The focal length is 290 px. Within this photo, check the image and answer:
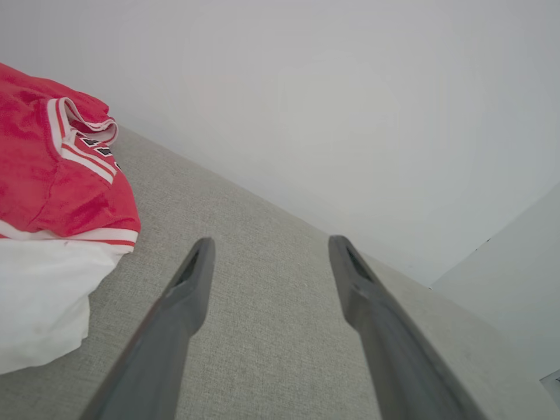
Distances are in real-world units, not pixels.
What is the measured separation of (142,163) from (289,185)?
0.325 metres

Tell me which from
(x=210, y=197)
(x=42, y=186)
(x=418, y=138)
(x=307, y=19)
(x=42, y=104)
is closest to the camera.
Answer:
(x=42, y=186)

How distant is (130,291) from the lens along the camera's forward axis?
8.58 inches

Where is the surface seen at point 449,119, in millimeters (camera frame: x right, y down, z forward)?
(335, -178, 560)

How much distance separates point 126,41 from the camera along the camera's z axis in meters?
0.447

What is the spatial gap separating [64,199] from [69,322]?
3.36 inches

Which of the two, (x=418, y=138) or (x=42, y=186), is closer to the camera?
(x=42, y=186)

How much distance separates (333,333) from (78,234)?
24.0 cm

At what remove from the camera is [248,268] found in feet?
0.972

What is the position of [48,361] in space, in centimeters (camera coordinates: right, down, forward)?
(-13.8, 9.1, 16.3)

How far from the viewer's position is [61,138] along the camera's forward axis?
0.758ft

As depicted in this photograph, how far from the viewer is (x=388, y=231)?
0.701 m

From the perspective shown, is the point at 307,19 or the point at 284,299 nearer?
the point at 284,299

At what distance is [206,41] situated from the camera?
45.8cm

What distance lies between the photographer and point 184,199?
1.090ft

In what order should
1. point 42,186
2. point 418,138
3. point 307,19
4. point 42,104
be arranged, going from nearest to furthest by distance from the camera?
1. point 42,186
2. point 42,104
3. point 307,19
4. point 418,138

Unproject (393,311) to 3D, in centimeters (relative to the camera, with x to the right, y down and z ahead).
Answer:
(2.7, 2.4, 6.9)

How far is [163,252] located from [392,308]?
0.232 meters

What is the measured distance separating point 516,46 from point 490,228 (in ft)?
1.400

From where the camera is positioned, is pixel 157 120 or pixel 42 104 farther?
pixel 157 120

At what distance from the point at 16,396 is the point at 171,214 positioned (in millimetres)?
186

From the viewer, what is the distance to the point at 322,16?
45.3 cm

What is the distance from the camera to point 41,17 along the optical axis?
0.414 metres
